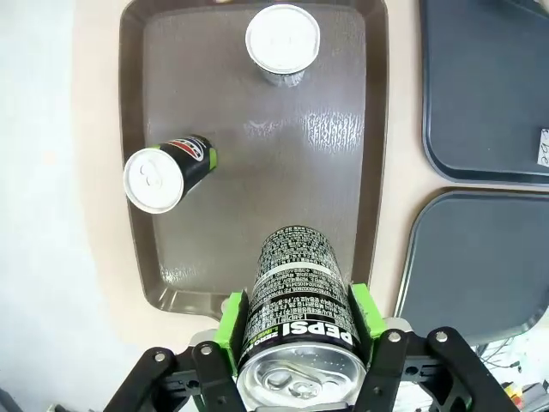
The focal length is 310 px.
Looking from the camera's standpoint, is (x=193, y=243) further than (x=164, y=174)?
Yes

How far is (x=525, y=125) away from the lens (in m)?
0.307

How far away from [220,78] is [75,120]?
0.201m

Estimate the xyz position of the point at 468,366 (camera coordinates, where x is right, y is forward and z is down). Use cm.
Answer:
(6.4, 7.9, 5.1)

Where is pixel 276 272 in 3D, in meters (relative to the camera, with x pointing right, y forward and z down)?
(0.001, 0.147, 0.030)

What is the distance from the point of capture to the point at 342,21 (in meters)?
0.286

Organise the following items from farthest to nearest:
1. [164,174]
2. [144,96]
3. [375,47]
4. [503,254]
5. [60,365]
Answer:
[60,365] > [503,254] > [144,96] > [375,47] > [164,174]

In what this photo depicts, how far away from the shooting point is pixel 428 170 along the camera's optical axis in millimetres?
338

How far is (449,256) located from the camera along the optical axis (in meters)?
0.372

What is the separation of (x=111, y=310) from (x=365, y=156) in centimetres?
43.1

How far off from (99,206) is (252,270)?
0.221 metres

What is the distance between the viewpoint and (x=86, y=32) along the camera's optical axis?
0.293m

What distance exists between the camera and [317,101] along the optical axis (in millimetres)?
316

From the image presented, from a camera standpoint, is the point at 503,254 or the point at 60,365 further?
the point at 60,365

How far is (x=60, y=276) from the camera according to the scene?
1.367ft

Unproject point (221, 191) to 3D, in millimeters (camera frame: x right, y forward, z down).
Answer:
(-60, 353, -21)

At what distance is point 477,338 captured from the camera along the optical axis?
422 millimetres

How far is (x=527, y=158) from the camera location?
0.321 metres

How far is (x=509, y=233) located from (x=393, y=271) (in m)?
0.192

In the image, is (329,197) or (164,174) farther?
(329,197)

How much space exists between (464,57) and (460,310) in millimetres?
357

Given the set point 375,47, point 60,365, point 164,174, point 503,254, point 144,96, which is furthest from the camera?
point 60,365

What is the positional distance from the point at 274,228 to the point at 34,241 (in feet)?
1.283
